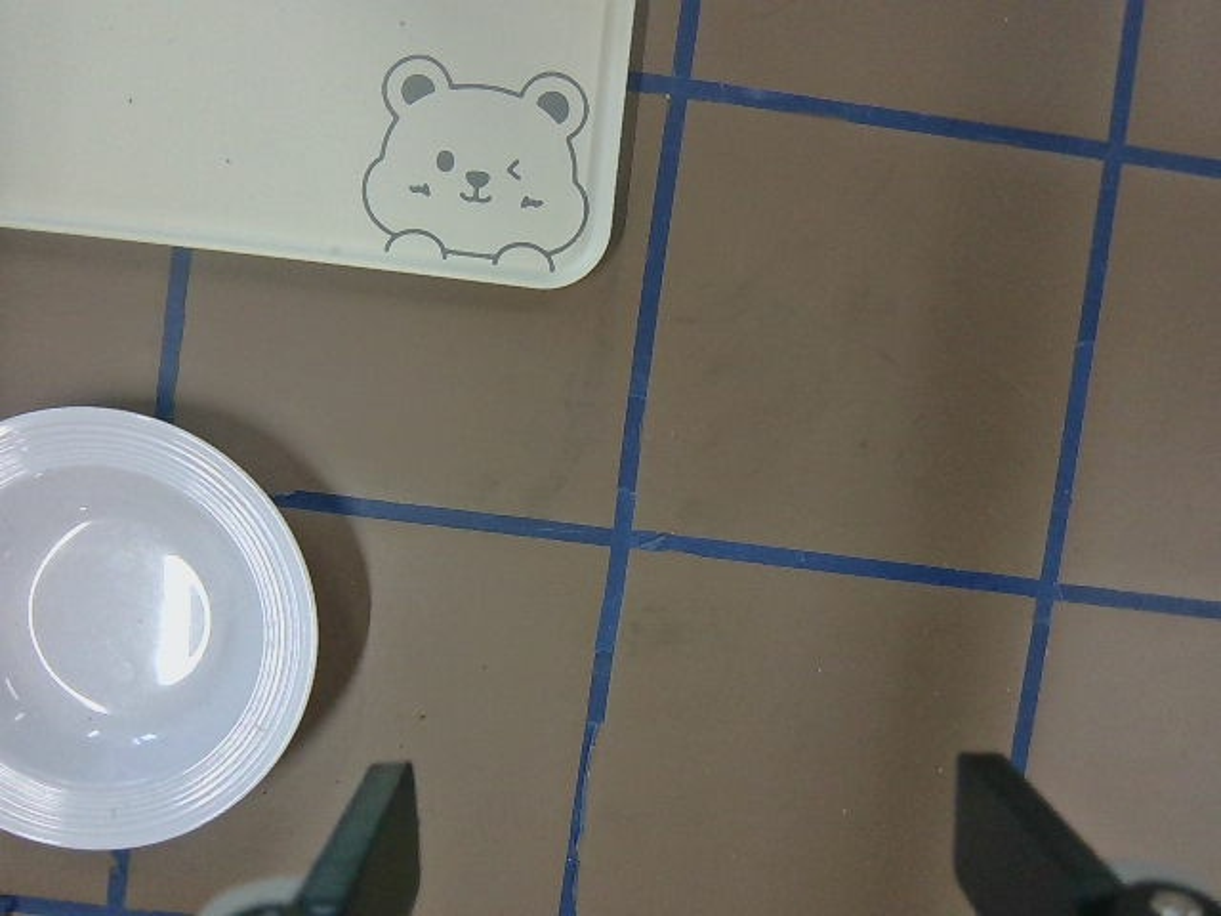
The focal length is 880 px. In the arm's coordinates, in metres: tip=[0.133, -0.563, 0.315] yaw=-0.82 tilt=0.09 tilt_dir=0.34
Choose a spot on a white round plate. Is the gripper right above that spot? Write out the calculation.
White round plate: at (134, 632)
Spot straight below the gripper: (618, 559)
Gap right in the image ≈ -0.257 m
Gap up in the image ≈ -0.034 m
Image right, in the arm's axes = (cos(yaw), sin(yaw)) = (cos(-0.82), sin(-0.82)) = (0.682, -0.731)
Image up, in the arm's axes = (-sin(yaw), cos(yaw)) = (0.731, 0.682)
Move = gap right · image right + gap up · image up = -0.257 · (0.682, -0.731) + (-0.034) · (0.731, 0.682) = (-0.200, 0.165) m
New position = tip + move = (0.133, -0.563) + (-0.200, 0.165) = (-0.067, -0.398) m
Distance to move = √((-0.200)² + 0.165²) = 0.259 m
Lined up (within 0.02 m)? 0.259 ≥ 0.02, so no
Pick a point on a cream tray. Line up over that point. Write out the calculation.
Cream tray: at (289, 115)
Spot straight below the gripper: (618, 559)
Gap right in the image ≈ -0.168 m
Gap up in the image ≈ 0.235 m
Image right, in the arm's axes = (cos(yaw), sin(yaw)) = (cos(-0.82), sin(-0.82)) = (0.682, -0.731)
Image up, in the arm's axes = (-sin(yaw), cos(yaw)) = (0.731, 0.682)
Move = gap right · image right + gap up · image up = -0.168 · (0.682, -0.731) + 0.235 · (0.731, 0.682) = (0.057, 0.283) m
New position = tip + move = (0.133, -0.563) + (0.057, 0.283) = (0.190, -0.280) m
Distance to move = √(0.057² + 0.283²) = 0.289 m
Lined up before the move (within 0.02 m)? 0.289 ≥ 0.02, so no
